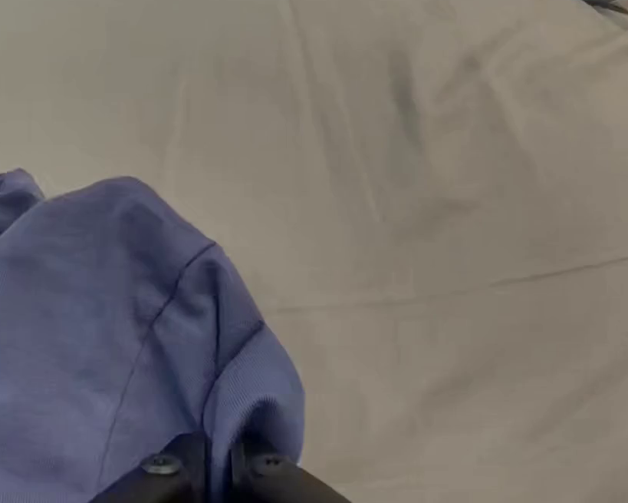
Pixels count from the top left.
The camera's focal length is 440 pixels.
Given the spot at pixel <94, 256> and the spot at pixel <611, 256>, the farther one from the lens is the spot at pixel <611, 256>.
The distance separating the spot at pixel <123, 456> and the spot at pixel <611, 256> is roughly 19cm.
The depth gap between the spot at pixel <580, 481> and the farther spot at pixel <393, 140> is 7cm.
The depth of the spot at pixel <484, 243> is 15cm.
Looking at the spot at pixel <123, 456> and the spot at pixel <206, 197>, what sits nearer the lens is the spot at pixel <123, 456>.
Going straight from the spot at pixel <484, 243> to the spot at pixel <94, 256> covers 14cm.
